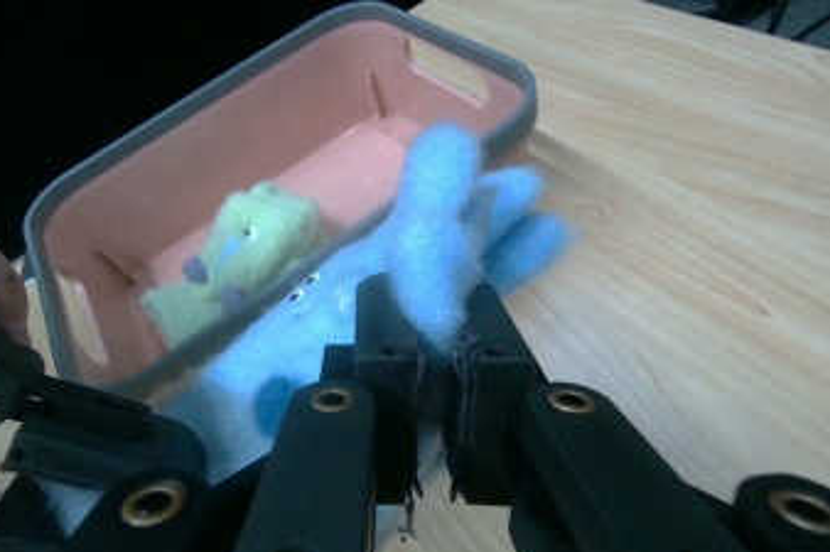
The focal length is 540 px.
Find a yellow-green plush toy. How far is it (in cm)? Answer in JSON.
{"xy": [268, 231], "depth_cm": 30.4}
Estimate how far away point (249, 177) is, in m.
0.40
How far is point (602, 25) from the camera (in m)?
0.42
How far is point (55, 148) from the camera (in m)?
0.68
